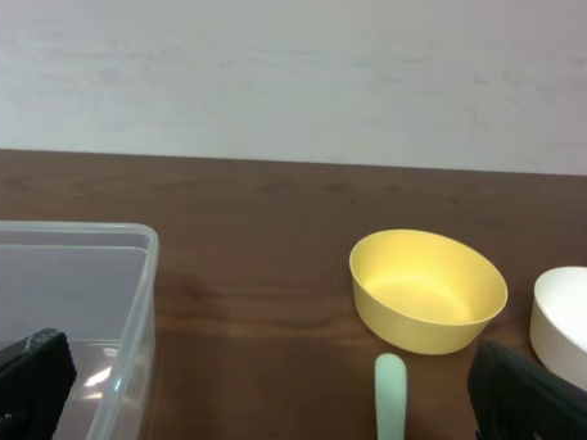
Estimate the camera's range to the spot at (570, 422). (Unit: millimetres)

Roughly 67 mm from the viewpoint.

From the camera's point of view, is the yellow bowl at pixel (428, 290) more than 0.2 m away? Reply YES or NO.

YES

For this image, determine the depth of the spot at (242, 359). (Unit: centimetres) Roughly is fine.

Depth: 31 cm.

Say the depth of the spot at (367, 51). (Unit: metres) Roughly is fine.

The spot at (367, 51) sits about 0.53 m away.

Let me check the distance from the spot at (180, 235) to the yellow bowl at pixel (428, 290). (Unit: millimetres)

About 251 mm.

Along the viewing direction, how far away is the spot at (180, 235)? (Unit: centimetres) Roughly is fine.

Somewhere near 44 cm.

